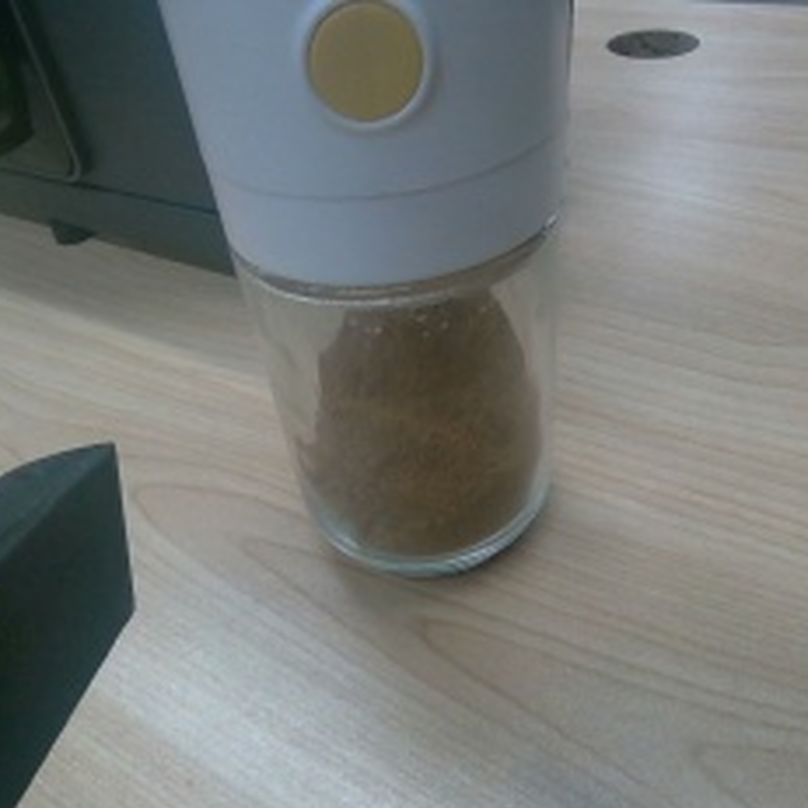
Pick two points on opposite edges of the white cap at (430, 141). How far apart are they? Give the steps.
True size: about 5.1 cm
Edge pixels: (201, 141), (561, 141)
Size in pixels = 561 - 201 = 360 px
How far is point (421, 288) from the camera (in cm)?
11.0
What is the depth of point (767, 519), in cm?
16.7
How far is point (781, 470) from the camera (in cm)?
17.6
